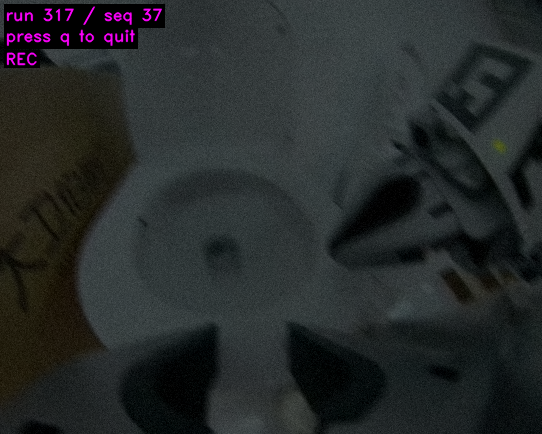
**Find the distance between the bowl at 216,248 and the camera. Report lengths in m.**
0.475 m

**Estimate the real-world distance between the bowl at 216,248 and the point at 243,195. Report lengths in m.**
0.186 m

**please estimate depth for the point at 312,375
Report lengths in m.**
0.059 m

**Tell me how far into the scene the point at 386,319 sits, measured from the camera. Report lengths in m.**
0.496 m

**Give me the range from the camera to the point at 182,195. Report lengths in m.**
0.340 m

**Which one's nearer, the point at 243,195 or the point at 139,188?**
the point at 139,188

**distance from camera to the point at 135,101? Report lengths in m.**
0.247 m

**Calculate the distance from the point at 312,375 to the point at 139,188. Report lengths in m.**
0.326 m

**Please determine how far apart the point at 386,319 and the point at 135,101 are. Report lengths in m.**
0.973 m

